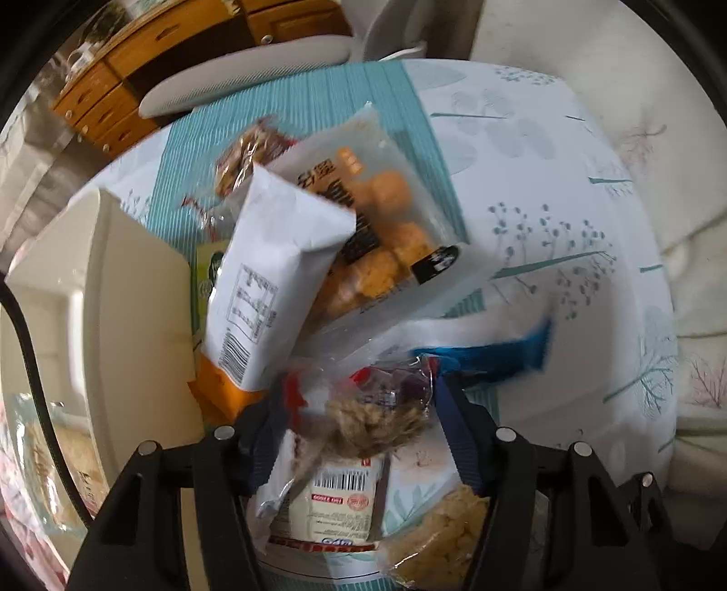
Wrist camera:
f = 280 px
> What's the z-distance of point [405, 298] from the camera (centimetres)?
11.9 cm
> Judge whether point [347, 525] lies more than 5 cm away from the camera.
yes
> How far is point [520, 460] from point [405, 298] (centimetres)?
8.0 cm
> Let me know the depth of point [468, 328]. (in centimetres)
11.2 cm
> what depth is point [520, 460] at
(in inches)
2.3 in
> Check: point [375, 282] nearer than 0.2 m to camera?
yes
